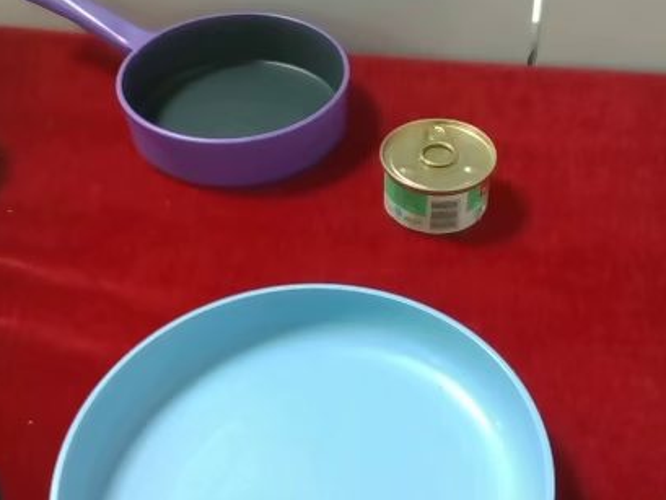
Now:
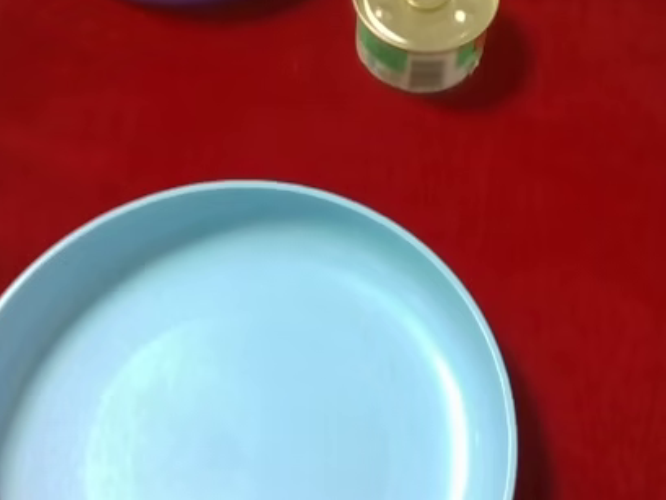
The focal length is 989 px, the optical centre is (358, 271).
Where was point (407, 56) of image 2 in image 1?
[428, 198]
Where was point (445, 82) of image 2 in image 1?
[459, 224]
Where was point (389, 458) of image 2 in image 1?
out of view
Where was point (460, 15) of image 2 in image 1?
[467, 169]
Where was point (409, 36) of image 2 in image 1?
[428, 184]
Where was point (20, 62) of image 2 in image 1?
[112, 230]
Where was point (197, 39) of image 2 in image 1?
[255, 208]
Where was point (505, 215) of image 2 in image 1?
[520, 317]
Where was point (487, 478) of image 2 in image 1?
[530, 498]
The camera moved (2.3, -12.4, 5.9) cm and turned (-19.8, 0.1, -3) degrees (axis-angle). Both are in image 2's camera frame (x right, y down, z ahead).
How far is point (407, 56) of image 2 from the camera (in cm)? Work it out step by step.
Match in image 1: (428, 198)
Lens distortion: small
Corrected for the turn = (428, 198) rotated by (19.8, -0.1, 3) degrees = (446, -165)
Disparity in y = -165 - 56 = -221 px
Pixels from centre = -165 - 271 = -436 px
Depth = (focal length · move down - pixels from centre · move ahead) / disparity = (989 · (-12.4) - (-436) · 5.9) / (-221) = (-12263.6 - (-2572.4)) / (-221) = -9691.2 / (-221) = 43.9 cm
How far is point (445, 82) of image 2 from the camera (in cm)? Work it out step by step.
Match in image 1: (459, 224)
Lens distortion: small
Corrected for the turn = (459, 224) rotated by (19.8, -0.1, 3) degrees = (477, -133)
Disparity in y = -133 - 82 = -215 px
Pixels from centre = -133 - 271 = -404 px
Depth = (focal length · move down - pixels from centre · move ahead) / disparity = (989 · (-12.4) - (-404) · 5.9) / (-215) = (-12263.6 - (-2383.6)) / (-215) = -9880 / (-215) = 46.0 cm
